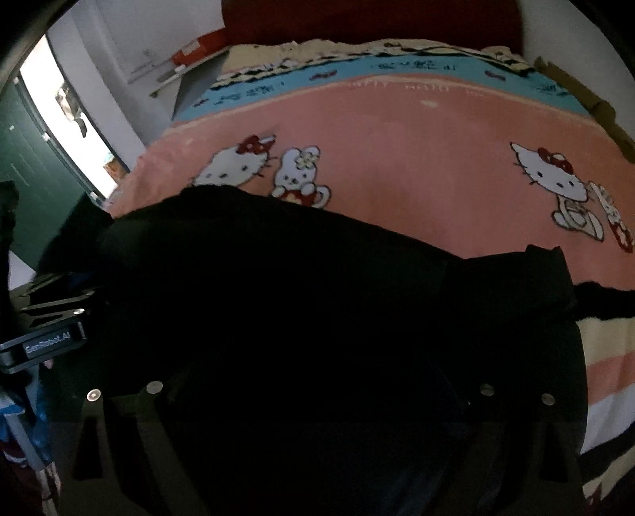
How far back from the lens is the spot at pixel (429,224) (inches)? 9.0 in
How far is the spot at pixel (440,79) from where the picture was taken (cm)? 42.5 cm
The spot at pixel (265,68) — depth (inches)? 28.2 in
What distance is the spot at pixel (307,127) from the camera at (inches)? 14.8 in
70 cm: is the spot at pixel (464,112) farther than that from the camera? Nope
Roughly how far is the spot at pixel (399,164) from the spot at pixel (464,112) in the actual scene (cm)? 24.1 cm
